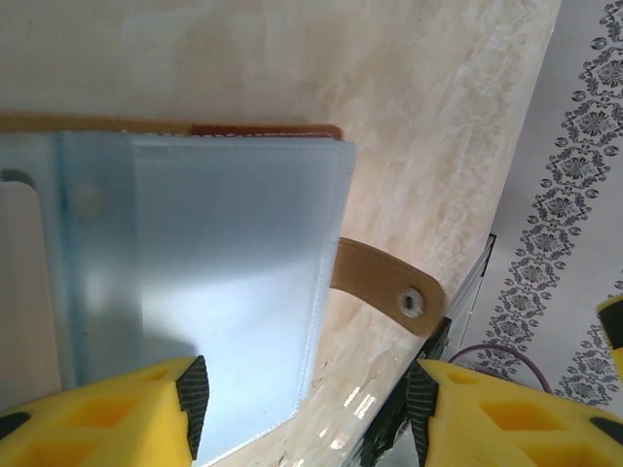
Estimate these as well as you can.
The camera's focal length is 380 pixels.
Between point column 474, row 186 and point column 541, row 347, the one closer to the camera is point column 474, row 186.
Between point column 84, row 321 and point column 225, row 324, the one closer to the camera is point column 84, row 321.
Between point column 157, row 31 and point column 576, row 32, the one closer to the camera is point column 157, row 31.
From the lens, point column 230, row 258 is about 9.3 centimeters away.
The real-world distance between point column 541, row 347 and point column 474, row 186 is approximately 44.0 centimeters.
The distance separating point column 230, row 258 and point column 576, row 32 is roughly 55.3 centimeters.
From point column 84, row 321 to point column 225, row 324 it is 3.7 centimeters.
